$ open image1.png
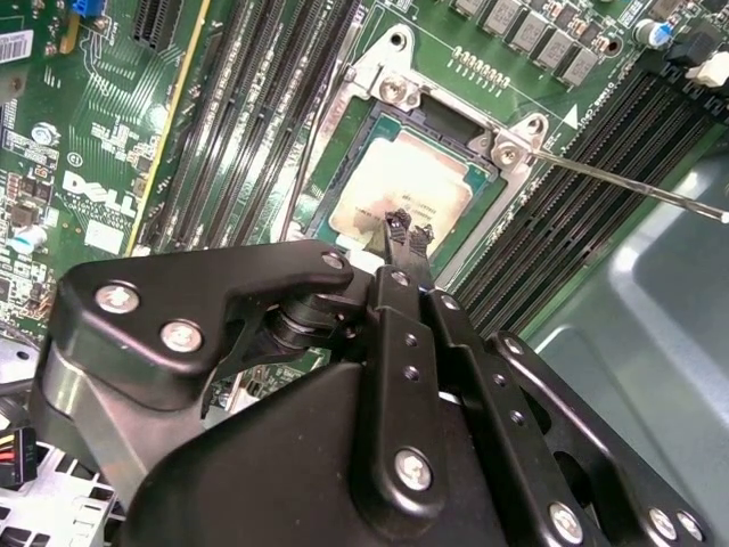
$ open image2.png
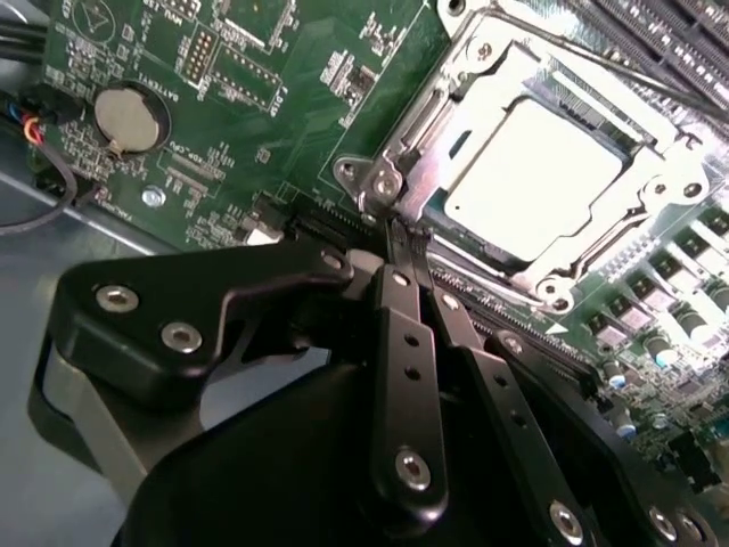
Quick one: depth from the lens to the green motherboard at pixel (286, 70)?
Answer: 0.132 meters
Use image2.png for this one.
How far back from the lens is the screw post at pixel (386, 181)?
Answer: 0.143 meters
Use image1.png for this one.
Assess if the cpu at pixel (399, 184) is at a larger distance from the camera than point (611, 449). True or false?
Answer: true
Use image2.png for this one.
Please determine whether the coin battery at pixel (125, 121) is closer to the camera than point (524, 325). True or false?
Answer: true
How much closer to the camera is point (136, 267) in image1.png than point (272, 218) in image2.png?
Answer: 0.060 meters
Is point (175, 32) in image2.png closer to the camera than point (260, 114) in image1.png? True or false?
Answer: true
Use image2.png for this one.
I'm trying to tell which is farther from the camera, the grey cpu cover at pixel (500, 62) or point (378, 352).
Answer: the grey cpu cover at pixel (500, 62)
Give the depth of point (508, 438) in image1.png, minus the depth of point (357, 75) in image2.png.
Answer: -0.052 meters
